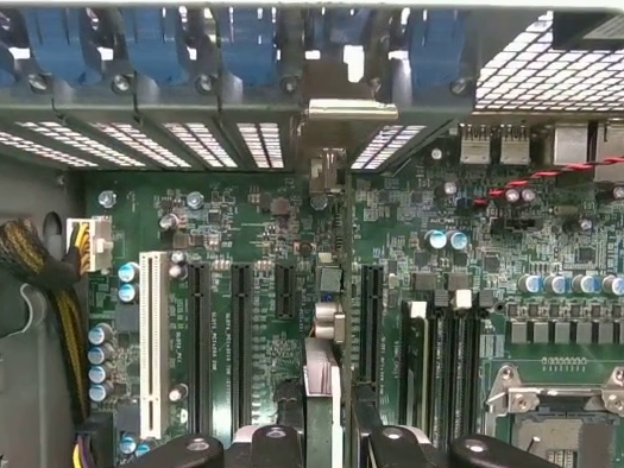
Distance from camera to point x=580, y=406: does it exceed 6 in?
yep
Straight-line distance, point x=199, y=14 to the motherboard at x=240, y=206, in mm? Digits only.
124
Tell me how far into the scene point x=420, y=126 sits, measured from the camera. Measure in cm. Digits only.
13.2
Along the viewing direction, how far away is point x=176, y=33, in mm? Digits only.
99
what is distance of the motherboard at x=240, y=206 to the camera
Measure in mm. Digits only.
222
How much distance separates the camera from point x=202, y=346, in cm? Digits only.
21.9
